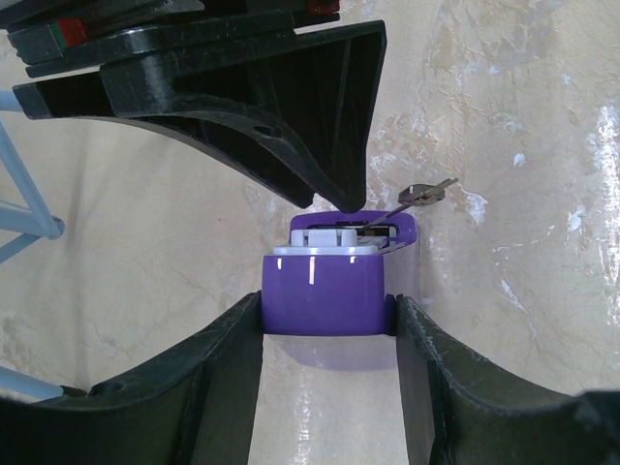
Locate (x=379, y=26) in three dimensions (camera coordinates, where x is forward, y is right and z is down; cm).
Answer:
(15.1, 2.6, -7.6)

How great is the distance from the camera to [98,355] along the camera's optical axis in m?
0.40

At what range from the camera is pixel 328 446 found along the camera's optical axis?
31.3 centimetres

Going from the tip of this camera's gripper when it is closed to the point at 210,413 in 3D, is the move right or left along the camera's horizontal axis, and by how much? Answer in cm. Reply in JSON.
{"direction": "left", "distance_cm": 2.8}

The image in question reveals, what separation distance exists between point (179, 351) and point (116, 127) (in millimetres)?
409

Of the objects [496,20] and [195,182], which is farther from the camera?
[195,182]

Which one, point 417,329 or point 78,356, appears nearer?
point 417,329

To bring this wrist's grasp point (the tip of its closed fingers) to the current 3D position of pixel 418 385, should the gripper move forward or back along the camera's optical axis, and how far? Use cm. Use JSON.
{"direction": "back", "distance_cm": 5.9}

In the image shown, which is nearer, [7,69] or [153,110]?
[153,110]

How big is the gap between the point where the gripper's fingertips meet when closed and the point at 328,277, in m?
0.03

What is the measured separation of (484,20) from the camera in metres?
0.33

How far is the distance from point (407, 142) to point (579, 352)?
19.8 cm

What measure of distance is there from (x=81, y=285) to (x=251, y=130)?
1.195 feet

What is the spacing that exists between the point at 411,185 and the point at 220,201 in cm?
17.2

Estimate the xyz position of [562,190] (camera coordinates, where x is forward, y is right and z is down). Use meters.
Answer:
(0.284, 0.183, -0.031)

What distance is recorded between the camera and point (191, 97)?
103mm

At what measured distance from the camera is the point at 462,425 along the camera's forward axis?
0.06m

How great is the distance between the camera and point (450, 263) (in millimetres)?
304

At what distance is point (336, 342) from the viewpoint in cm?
32.5

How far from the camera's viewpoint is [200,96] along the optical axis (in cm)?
10.6

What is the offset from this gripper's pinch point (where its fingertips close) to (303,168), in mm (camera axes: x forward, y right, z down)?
(7, -9, -49)

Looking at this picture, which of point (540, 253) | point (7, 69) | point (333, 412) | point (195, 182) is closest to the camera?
point (540, 253)

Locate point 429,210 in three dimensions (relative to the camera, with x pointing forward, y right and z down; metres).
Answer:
(0.316, 0.093, -0.017)

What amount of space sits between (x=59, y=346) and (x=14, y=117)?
0.27 m

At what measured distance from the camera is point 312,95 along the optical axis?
0.15 metres

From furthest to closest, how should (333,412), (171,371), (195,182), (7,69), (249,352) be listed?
(7,69) → (195,182) → (333,412) → (249,352) → (171,371)

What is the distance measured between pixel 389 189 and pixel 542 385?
0.590 feet
